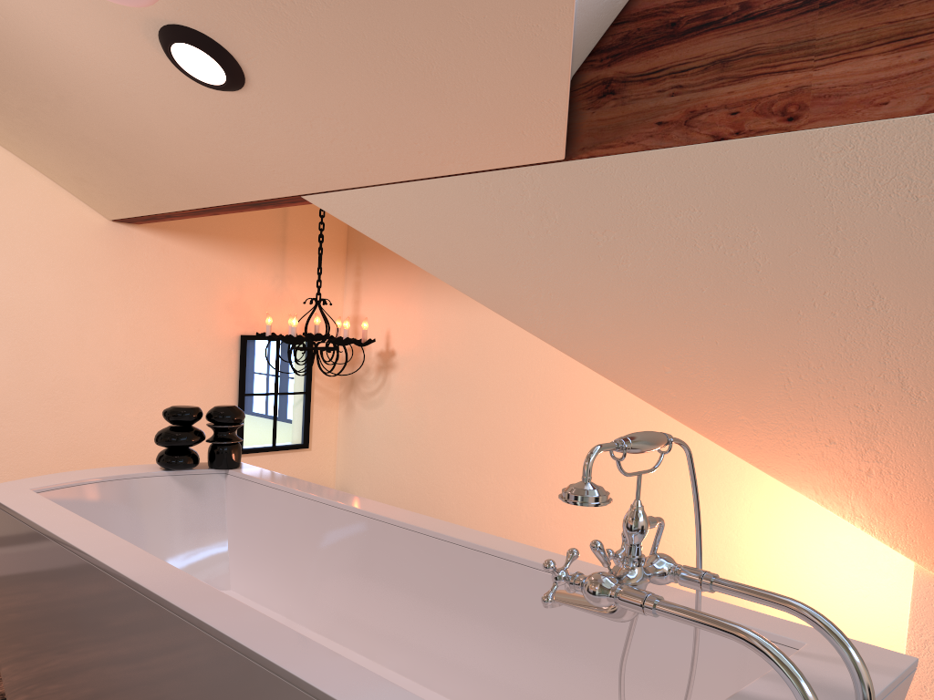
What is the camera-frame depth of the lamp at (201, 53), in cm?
211.5
